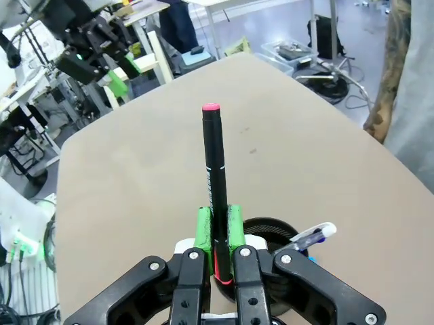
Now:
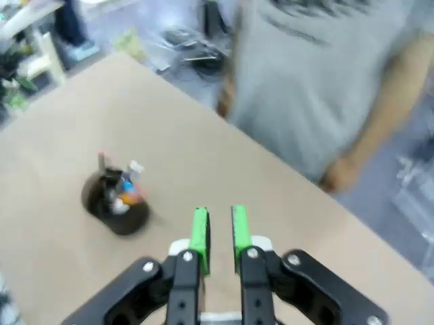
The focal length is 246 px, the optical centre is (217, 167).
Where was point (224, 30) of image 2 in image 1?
[341, 50]
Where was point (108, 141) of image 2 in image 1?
[236, 159]
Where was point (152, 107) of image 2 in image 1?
[297, 122]
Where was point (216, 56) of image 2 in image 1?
[334, 76]
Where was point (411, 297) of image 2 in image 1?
out of view
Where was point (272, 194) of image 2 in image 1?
out of view
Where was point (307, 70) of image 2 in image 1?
out of view
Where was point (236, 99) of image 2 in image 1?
[397, 126]
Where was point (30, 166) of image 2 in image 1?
[121, 174]
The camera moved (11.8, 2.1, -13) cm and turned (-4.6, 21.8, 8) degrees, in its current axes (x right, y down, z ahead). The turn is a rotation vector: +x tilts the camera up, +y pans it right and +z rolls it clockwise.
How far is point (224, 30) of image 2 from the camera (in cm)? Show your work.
Match in image 1: (341, 50)
Lens distortion: too large to triangulate
Depth by eye ≈ 208.4 cm
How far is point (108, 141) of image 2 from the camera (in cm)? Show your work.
Match in image 1: (236, 159)
Lens distortion: too large to triangulate
Depth by eye ≈ 51.4 cm
